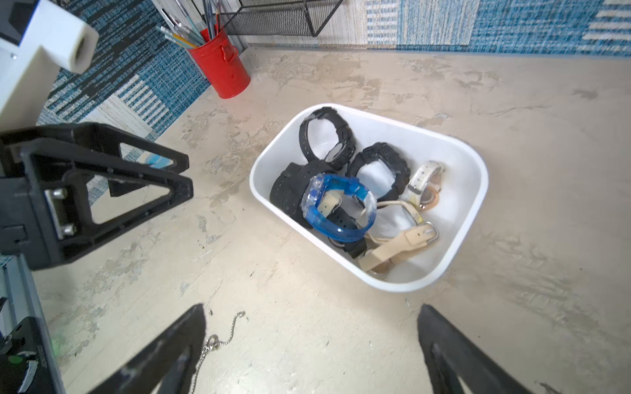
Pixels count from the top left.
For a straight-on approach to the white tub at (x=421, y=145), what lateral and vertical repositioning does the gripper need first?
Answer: 126 millimetres right and 21 millimetres up should do it.
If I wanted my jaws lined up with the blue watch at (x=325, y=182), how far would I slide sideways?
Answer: Maybe 13 millimetres right.
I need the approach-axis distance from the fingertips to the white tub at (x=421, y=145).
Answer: Roughly 192 millimetres ahead of the tips.
